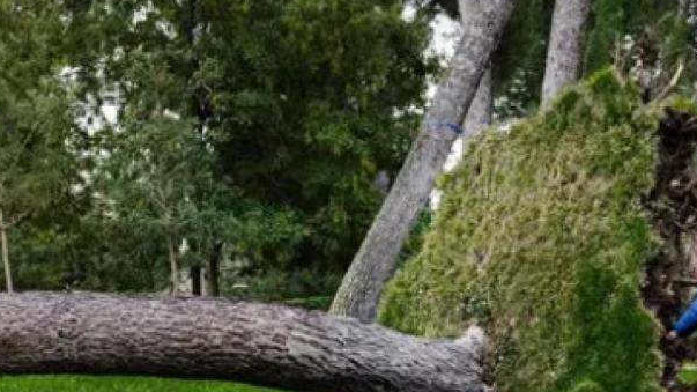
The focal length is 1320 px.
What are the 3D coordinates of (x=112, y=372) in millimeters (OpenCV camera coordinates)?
(-2236, 1677, 12503)

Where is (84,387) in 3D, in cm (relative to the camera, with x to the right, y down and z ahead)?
(-328, 239, 1643)

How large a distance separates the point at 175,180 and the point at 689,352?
16.4 meters

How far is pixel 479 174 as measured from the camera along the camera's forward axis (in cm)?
1595

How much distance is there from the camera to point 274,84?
33.1 m

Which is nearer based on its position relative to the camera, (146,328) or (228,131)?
(146,328)

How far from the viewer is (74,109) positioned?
103 feet

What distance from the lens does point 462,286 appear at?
1481 centimetres

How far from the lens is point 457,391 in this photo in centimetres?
1353

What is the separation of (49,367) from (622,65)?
23.5ft

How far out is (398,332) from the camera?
13.5 m

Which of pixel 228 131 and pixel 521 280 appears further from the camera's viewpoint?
pixel 228 131

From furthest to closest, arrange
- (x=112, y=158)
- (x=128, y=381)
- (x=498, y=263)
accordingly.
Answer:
(x=112, y=158)
(x=128, y=381)
(x=498, y=263)

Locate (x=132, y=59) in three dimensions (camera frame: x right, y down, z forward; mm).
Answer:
(-4910, -3099, 29885)

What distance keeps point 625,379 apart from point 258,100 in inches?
768

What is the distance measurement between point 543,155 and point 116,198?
54.2ft

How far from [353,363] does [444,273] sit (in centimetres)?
276

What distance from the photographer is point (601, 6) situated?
32.2 m

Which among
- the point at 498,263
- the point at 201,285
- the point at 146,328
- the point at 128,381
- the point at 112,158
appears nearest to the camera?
the point at 146,328

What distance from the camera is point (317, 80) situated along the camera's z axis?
110ft

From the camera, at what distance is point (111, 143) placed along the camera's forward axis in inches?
1188

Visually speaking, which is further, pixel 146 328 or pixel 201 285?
pixel 201 285

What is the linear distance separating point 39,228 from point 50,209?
82 centimetres
